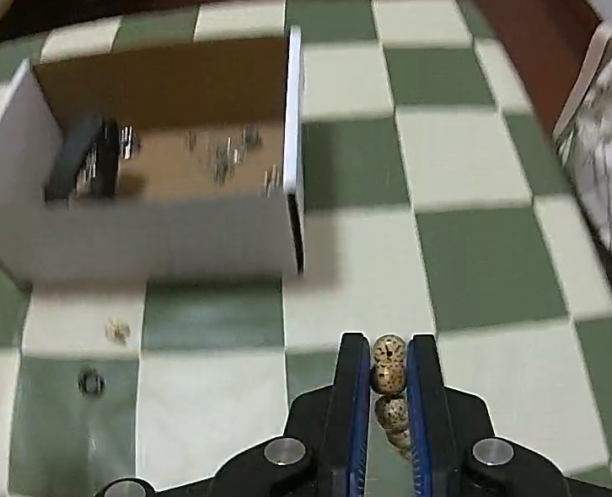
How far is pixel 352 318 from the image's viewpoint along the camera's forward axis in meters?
0.264

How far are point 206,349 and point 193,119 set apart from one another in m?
0.158

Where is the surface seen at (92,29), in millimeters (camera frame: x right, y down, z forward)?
(-205, -196, 425)

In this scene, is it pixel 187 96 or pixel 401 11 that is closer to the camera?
pixel 187 96

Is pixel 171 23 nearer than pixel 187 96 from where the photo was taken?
No

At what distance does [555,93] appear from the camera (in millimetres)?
995

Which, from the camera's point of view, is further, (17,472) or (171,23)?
(171,23)

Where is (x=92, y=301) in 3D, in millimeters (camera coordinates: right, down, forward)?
(-122, 31, 277)

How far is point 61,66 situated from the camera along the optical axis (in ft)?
0.961

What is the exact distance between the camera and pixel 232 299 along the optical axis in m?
0.274

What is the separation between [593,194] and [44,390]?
67.3 centimetres

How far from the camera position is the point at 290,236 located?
24.7 cm

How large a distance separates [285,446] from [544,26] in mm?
1350

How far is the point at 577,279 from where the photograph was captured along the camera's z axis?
26.5 centimetres

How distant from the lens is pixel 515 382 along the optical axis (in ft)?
0.782

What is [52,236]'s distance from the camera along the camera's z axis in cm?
24.2

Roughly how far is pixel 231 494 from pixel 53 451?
21.3cm

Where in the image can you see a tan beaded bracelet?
(389, 376)

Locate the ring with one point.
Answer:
(89, 382)
